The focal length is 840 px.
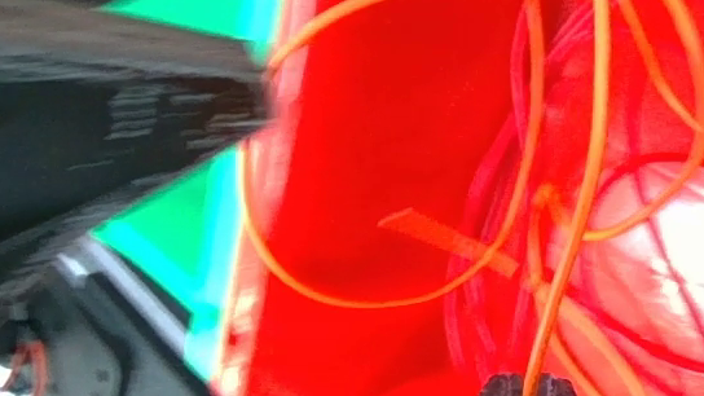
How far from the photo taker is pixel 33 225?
0.11 meters

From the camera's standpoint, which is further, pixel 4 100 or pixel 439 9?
pixel 439 9

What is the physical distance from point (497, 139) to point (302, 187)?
2.32 inches

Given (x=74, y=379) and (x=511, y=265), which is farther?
(x=74, y=379)

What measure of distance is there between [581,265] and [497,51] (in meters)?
0.06

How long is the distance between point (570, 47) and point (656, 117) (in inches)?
1.06

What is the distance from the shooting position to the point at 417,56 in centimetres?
18.1

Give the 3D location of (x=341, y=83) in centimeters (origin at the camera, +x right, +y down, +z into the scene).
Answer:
(-0.1, -2.2, 17.2)

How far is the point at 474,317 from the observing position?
0.772 feet

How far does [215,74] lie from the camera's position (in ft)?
0.35

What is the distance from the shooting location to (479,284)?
230 millimetres

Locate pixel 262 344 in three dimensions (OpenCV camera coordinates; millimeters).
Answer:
(-19, 33, 193)

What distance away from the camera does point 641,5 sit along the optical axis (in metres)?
0.19

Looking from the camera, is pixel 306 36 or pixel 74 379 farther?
pixel 74 379

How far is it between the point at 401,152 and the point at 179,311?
0.678 feet

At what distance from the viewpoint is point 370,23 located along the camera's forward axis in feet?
0.55

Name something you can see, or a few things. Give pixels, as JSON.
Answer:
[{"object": "single orange cable", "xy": [540, 304]}]

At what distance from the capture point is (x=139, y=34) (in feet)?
0.34
